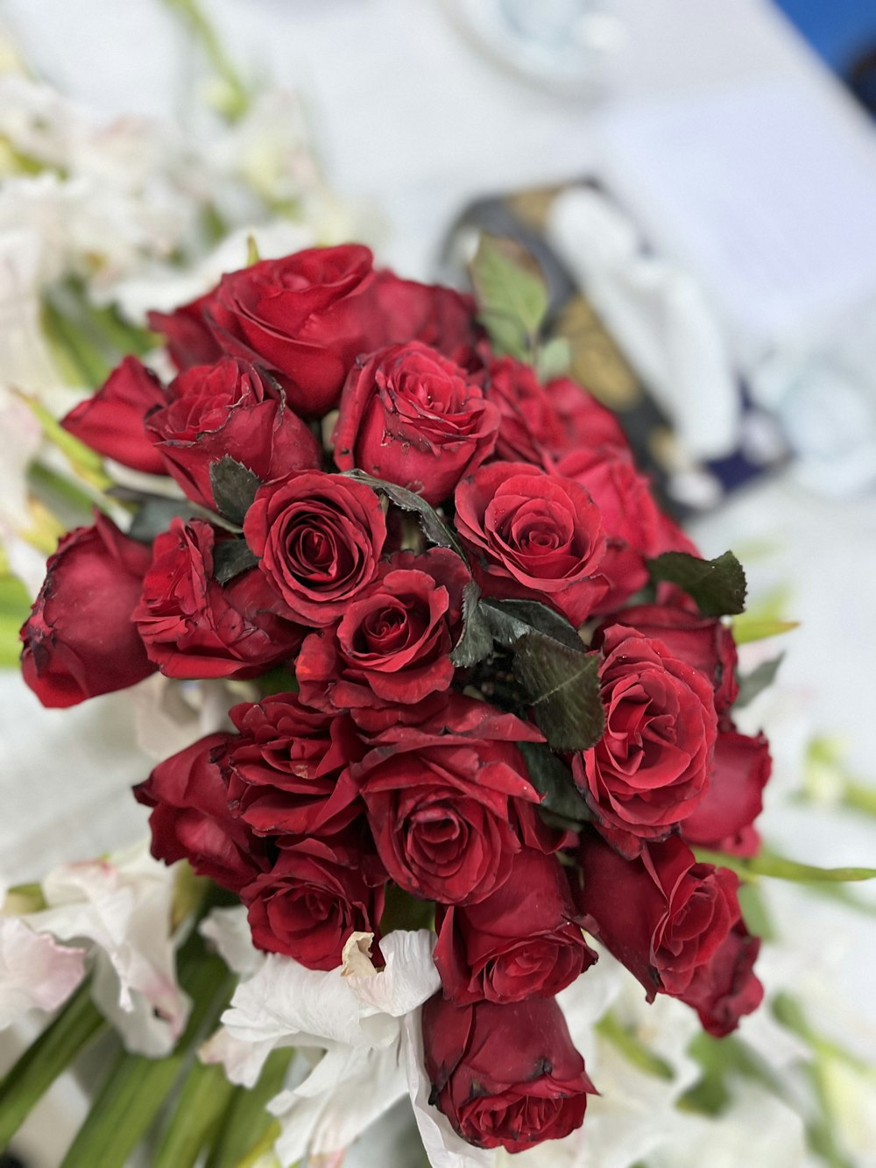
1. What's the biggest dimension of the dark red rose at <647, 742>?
about 6.1 cm
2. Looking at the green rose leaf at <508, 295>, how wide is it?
about 2.7 cm
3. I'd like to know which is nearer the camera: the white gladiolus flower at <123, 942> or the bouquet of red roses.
the bouquet of red roses
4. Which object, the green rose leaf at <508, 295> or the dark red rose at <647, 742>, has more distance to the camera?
the green rose leaf
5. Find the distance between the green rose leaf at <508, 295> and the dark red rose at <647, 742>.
about 20.3 cm
